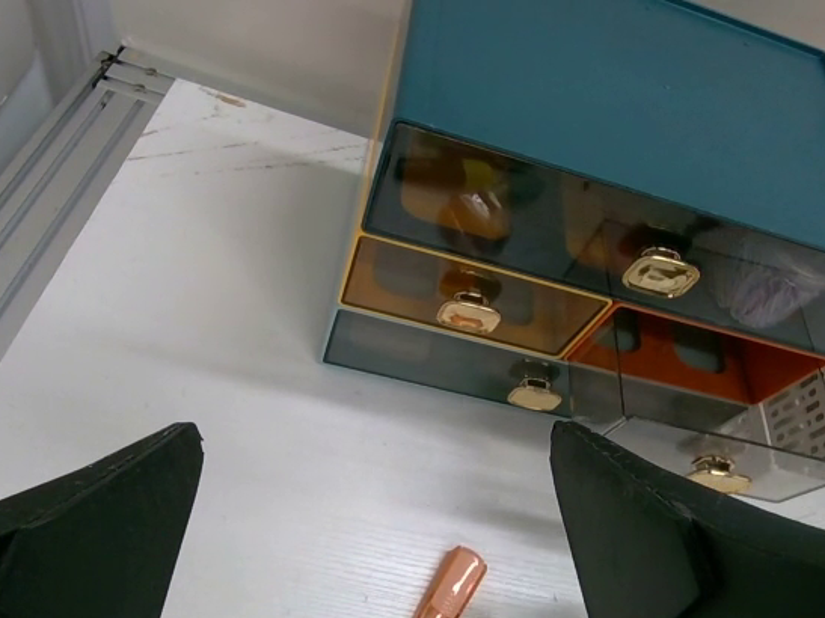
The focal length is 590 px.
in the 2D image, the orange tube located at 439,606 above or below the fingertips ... Below
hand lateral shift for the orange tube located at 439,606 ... Right 1.4 in
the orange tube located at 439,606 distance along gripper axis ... 1.6 in
